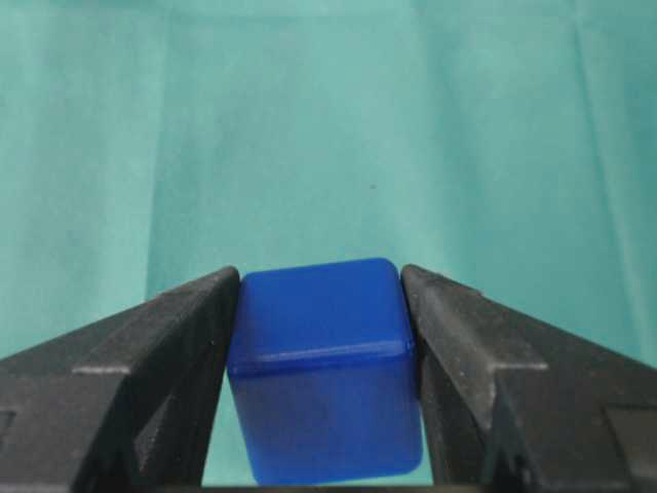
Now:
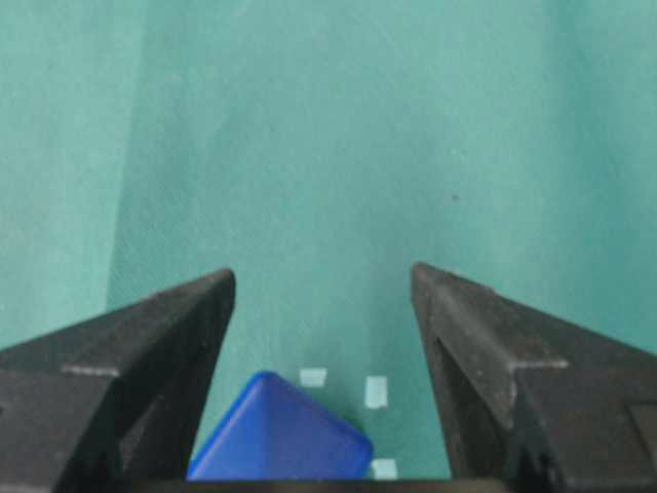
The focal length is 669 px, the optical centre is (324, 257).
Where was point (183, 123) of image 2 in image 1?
[193, 141]
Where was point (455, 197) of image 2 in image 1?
[374, 187]
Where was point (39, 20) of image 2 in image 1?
[88, 71]
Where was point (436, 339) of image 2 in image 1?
on the gripper
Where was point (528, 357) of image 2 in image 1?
on the gripper
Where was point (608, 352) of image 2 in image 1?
on the gripper
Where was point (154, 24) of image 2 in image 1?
[169, 74]
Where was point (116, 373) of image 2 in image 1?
on the gripper
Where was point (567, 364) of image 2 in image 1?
on the gripper
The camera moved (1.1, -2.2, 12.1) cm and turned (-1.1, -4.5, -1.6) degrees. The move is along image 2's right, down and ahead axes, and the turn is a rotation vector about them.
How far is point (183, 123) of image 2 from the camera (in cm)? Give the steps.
Match in image 1: (193, 141)
Lens distortion: small
Corrected for the turn = (193, 141) rotated by (1.1, 4.5, 1.6) degrees = (250, 126)
Parallax in x = 250 - 183 = 67 px
Pixels from centre = 250 - 324 = -74 px
Depth = (focal length × move right - pixels from centre × move ahead) / parallax = (669 × 1.1 - (-74) × 12.1) / 67 = (735.9 - (-895.4)) / 67 = 1631.3 / 67 = 24.3 cm
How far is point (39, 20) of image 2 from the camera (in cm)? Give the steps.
Match in image 1: (88, 71)
Lens distortion: small
Corrected for the turn = (88, 71) rotated by (1.1, 4.5, 1.6) degrees = (150, 56)
Parallax in x = 150 - 39 = 111 px
Pixels from centre = 150 - 324 = -174 px
Depth = (focal length × move right - pixels from centre × move ahead) / parallax = (669 × 1.1 - (-174) × 12.1) / 111 = (735.9 - (-2105.4)) / 111 = 2841.3 / 111 = 25.6 cm
